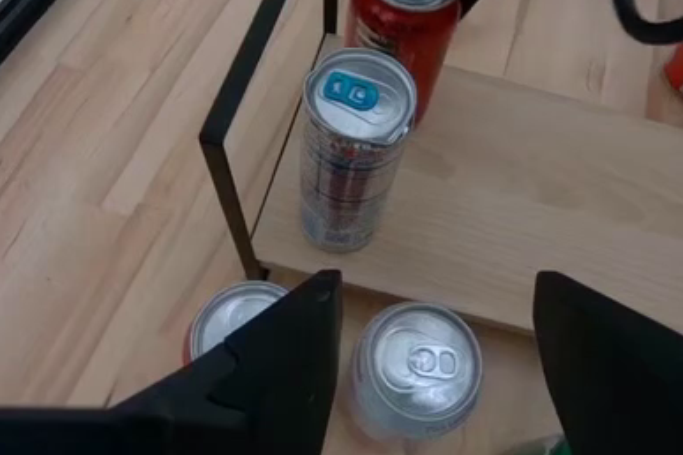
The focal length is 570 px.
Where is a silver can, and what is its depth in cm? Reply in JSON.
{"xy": [360, 92], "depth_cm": 26.4}
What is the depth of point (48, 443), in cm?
3.5
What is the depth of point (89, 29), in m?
0.48
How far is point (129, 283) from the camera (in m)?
0.38
